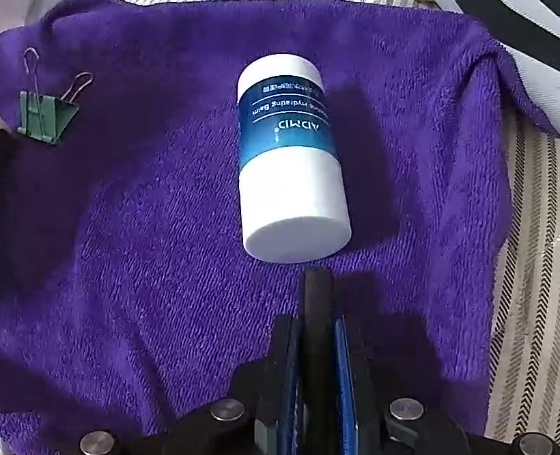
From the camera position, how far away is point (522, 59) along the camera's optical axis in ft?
0.441

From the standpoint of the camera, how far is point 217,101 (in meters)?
0.198

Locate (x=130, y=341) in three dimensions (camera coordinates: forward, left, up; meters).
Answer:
(0.153, 0.059, -0.044)

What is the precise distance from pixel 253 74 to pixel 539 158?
128 millimetres

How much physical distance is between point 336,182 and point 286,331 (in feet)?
0.169

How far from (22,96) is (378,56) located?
206mm

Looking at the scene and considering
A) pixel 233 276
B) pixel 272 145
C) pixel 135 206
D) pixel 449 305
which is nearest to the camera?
pixel 449 305

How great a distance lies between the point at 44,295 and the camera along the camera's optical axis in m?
0.172

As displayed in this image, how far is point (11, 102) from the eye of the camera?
242mm

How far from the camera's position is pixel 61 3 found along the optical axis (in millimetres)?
225

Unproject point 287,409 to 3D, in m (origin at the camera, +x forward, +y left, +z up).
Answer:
(0.078, -0.001, -0.036)

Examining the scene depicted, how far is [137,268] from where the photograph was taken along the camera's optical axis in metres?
0.167

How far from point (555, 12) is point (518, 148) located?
2.66 inches

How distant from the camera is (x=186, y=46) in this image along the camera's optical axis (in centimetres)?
20.6

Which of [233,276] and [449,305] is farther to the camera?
[233,276]

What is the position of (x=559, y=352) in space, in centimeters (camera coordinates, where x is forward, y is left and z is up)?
(12.3, -10.0, -4.6)

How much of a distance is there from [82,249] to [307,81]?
12.2cm

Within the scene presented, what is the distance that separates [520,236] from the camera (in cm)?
14.5

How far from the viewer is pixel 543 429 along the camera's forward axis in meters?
0.113

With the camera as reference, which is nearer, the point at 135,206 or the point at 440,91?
the point at 440,91

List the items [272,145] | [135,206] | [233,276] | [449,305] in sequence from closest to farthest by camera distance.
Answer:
[449,305]
[272,145]
[233,276]
[135,206]

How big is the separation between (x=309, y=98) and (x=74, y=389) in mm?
148

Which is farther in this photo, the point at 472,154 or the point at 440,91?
the point at 440,91
